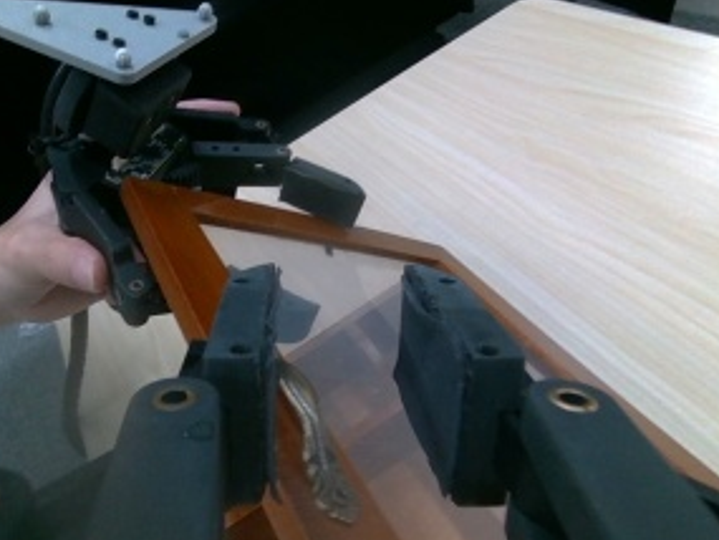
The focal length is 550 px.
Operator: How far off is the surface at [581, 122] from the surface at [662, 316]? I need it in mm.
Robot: roughly 197 mm
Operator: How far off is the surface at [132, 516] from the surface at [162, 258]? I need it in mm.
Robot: roughly 141 mm
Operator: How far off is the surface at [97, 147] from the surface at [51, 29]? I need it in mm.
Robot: roughly 49 mm
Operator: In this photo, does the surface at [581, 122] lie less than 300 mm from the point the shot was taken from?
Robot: no
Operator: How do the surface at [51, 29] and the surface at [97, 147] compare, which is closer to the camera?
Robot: the surface at [51, 29]
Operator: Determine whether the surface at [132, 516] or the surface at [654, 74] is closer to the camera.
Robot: the surface at [132, 516]
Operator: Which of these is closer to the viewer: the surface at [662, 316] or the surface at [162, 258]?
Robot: the surface at [162, 258]
